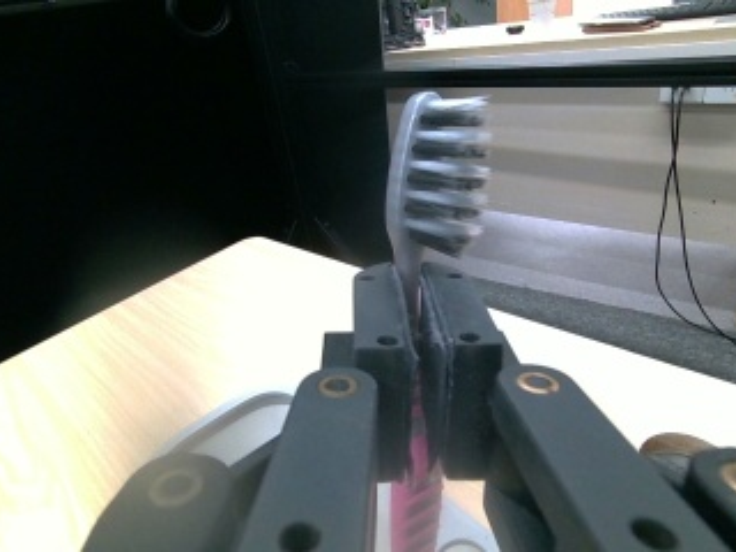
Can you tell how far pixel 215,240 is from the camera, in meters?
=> Roughly 1.582 meters.
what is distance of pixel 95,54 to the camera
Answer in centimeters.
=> That's 122.1 centimeters.
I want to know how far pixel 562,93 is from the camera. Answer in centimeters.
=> 129.2 centimeters or so.
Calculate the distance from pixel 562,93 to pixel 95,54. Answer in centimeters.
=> Looks like 118.2 centimeters.
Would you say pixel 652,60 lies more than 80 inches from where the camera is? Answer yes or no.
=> No
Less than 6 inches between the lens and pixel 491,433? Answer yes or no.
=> Yes
